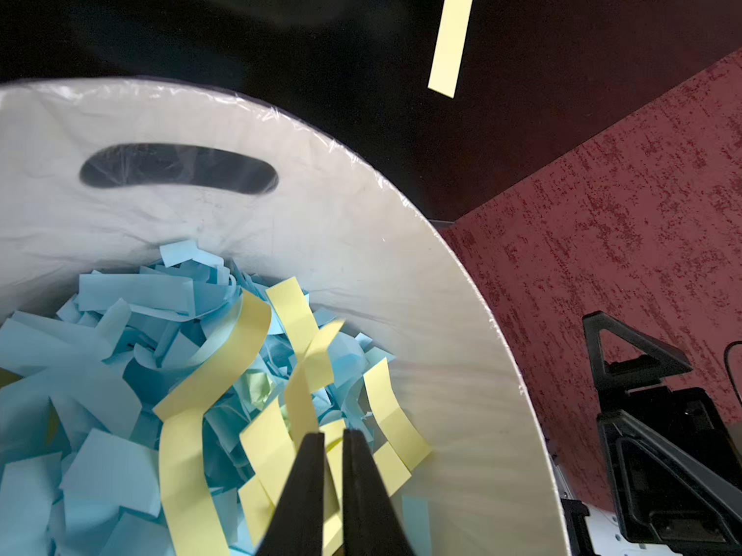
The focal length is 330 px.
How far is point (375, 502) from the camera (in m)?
0.07
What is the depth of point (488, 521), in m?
0.17
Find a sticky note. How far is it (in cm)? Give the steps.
Position in the image: (404, 438)
Edge pixels: (370, 369), (418, 463)
Apparent size = √((418 - 370)² + (463 - 369)²) = 106 px
Real size ≈ 6.2 cm
Distance = focal length · real size / apparent size = 330 · 6.2 / 106 = 19.3 cm
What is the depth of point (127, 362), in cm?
15.7
